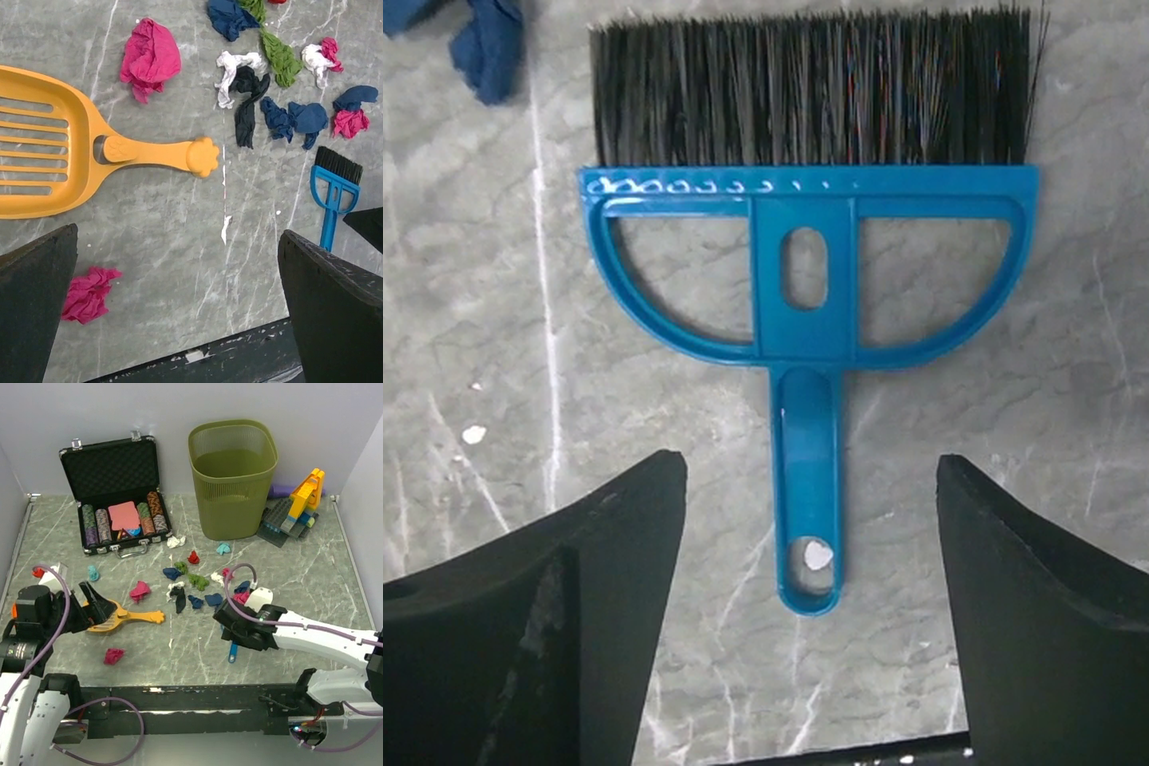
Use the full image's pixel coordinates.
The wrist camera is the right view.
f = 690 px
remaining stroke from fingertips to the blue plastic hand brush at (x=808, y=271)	0.05 metres
